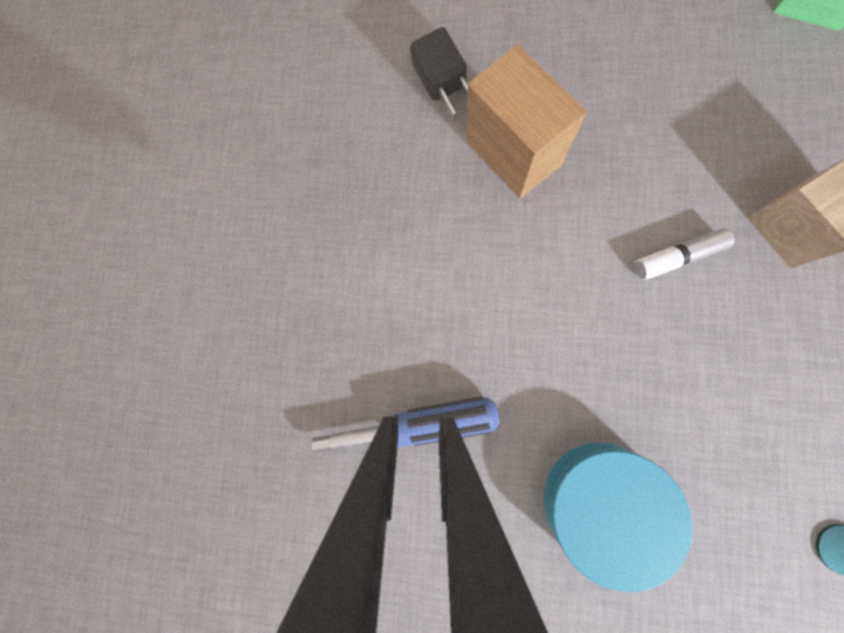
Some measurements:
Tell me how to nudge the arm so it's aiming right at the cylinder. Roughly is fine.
right: 8 centimetres, down: 7 centimetres
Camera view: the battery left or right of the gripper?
right
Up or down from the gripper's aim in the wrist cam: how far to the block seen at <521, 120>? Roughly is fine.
up: 8 centimetres
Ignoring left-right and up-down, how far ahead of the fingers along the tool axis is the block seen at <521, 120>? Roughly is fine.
approx. 10 centimetres
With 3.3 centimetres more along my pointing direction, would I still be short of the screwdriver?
yes
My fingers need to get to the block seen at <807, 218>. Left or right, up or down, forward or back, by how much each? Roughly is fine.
right: 17 centimetres, up: 4 centimetres, forward: 9 centimetres
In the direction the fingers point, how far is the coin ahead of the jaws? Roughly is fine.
approx. 3 centimetres
